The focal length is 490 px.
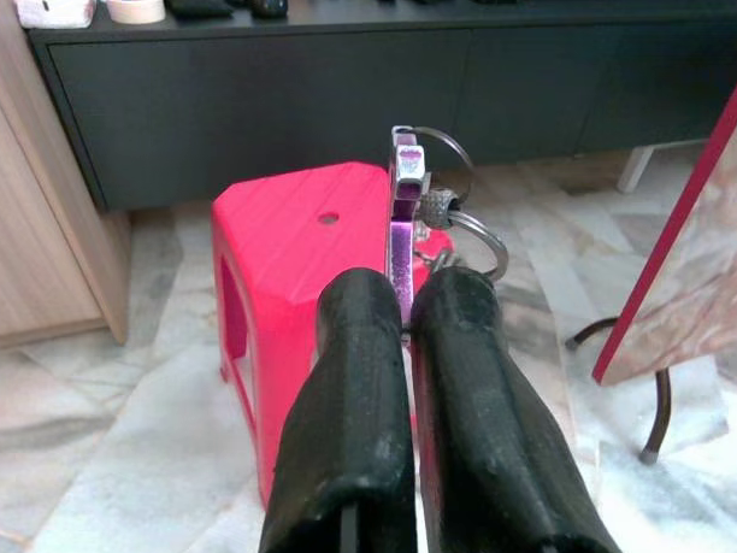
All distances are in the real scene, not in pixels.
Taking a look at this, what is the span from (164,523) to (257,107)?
0.751 m

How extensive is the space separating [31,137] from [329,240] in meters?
0.492

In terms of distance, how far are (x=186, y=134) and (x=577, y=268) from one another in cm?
99.8

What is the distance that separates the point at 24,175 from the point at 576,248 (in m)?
1.254

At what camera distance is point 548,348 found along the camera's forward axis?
3.519 feet

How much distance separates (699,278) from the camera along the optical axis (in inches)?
24.29

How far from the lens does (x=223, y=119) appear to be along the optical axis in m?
0.943

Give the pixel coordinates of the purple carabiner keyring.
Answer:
(401,219)

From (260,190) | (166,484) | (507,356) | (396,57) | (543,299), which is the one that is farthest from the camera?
(543,299)

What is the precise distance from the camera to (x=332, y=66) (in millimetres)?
942

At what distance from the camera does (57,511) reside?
772 mm

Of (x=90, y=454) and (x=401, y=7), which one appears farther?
(x=401, y=7)

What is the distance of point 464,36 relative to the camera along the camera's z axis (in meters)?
0.981

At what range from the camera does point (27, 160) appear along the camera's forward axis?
0.720 meters

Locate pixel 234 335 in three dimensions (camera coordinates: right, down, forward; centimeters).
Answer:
(-23.7, 10.4, 86.1)

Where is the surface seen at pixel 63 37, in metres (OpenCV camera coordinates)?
(-0.487, -0.381, 0.774)

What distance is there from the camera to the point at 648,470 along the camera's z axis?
88.3 cm

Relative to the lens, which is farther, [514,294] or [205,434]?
[514,294]
